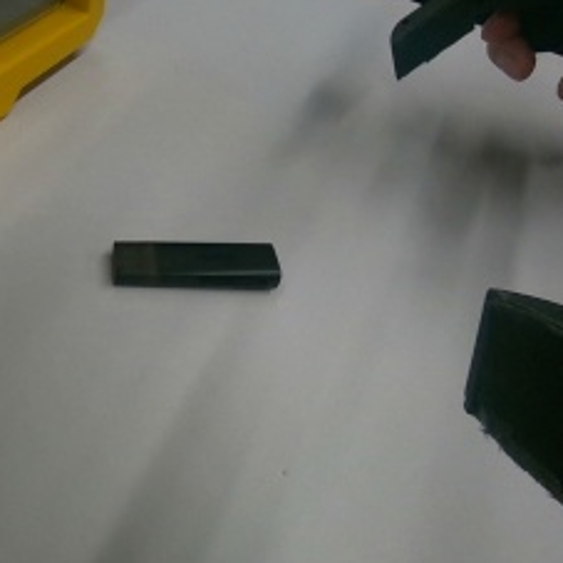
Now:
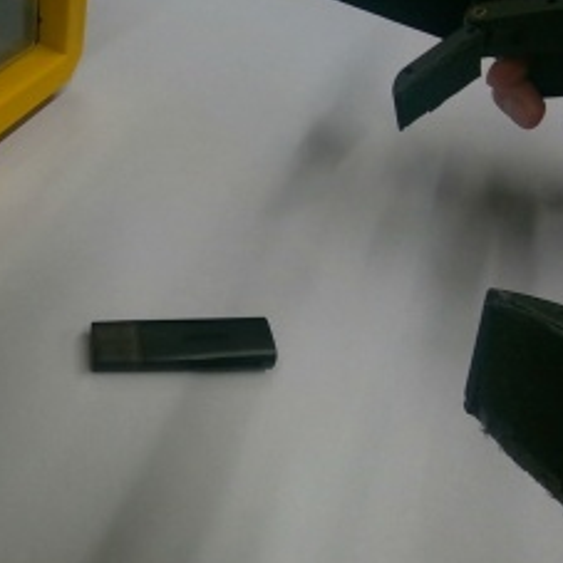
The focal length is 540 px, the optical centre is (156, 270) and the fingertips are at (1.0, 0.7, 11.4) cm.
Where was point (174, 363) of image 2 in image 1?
[188, 278]
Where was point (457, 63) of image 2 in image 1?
[452, 15]
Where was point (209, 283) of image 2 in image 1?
[219, 216]
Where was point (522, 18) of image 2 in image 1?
out of view
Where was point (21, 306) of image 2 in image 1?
[49, 228]
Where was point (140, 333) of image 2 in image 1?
[157, 252]
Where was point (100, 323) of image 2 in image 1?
[121, 243]
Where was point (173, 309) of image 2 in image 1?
[187, 237]
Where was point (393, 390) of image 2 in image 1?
[386, 315]
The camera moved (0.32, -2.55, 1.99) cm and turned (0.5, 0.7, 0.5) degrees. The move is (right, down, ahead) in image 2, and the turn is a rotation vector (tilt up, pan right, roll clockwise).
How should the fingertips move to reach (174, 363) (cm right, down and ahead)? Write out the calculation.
Same point in image 1: (188, 278)
Lens distortion: small
Without the rotation = (188, 278) rotated by (-0.5, -0.7, -0.5) degrees = (181, 282)
Parallax in y = 282 - 363 = -81 px
Pixels from centre = 282 - 270 = 12 px
Depth = (focal length * move down - pixels from centre * move ahead) / parallax = (540 * (-2.55) - 12 * 1.99) / (-81) = (-1377 - 23.88) / (-81) = -1400.88 / (-81) = 17.3 cm
Right of the camera = (x - centre x) * depth / focal length = (174 - 156) * 17.3 / 540 = 0.6 cm
Down from the camera = (y - centre y) * depth / focal length = (363 - 270) * 17.3 / 540 = 3.0 cm
From the fingertips = (right, down, depth) - fingertips = (0.6, 3.0, 17.3) - (1.0, 0.7, 11.4) = (-0.4, 2.3, 5.9) cm
If I closed now, would that point be between the fingertips? no
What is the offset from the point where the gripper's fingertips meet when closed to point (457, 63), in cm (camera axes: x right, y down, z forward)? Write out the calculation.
Same point in image 1: (452, 15)
Lens distortion: small
Without the rotation = (452, 15) rotated by (-0.5, -0.7, -0.5) degrees = (440, 20)
Parallax in y = 20 - 63 = -43 px
Pixels from centre = 20 - 270 = -250 px
Depth = (focal length * move down - pixels from centre * move ahead) / parallax = (540 * (-2.55) - (-250) * 1.99) / (-43) = (-1377 - (-497.5)) / (-43) = -879.5 / (-43) = 20.5 cm
Right of the camera: about 11.5 cm
Down from the camera: about -8.0 cm
From the fingertips = (right, down, depth) - fingertips = (11.5, -8.0, 20.5) - (1.0, 0.7, 11.4) = (10.5, -8.7, 9.1) cm
If I closed now, would that point be between the fingertips? no
